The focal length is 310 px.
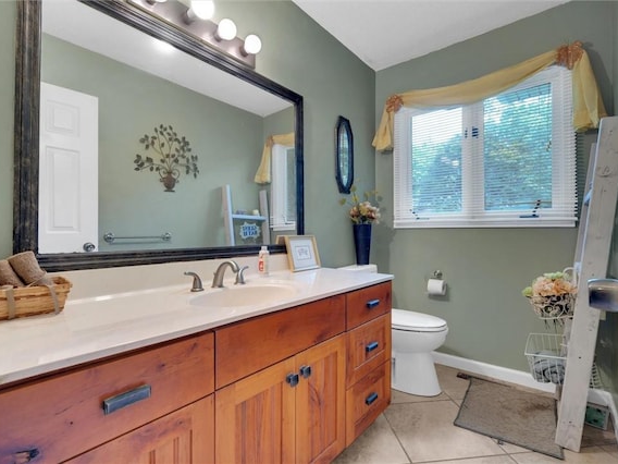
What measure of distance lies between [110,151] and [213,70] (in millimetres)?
670

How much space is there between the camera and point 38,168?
98 centimetres

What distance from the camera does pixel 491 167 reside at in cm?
225

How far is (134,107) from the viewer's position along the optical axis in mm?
1230

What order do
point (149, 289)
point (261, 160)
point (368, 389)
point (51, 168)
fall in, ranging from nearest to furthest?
1. point (51, 168)
2. point (149, 289)
3. point (368, 389)
4. point (261, 160)

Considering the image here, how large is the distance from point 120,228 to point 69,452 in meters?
0.77

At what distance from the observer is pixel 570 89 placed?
6.38 ft

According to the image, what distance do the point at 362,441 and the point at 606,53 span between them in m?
2.60

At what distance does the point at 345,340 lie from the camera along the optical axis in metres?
1.34

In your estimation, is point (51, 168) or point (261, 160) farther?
point (261, 160)

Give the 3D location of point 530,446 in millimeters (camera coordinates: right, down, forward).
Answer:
(1091, 1053, 1536)

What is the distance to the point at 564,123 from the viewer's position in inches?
77.6

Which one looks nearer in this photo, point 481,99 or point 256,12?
point 256,12

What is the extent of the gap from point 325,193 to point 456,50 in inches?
59.4

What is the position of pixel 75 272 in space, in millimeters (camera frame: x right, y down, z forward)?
(-786, 137, 1043)

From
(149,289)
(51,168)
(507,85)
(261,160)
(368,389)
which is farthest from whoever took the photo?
(507,85)

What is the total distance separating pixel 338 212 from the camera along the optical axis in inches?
92.4

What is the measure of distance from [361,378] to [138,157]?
4.45ft

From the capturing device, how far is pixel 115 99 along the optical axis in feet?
3.87

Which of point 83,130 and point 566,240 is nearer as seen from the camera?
point 83,130

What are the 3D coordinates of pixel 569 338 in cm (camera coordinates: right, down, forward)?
(133, 54, 159)

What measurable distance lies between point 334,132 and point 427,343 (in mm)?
1568

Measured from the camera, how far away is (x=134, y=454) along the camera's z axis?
27.1 inches
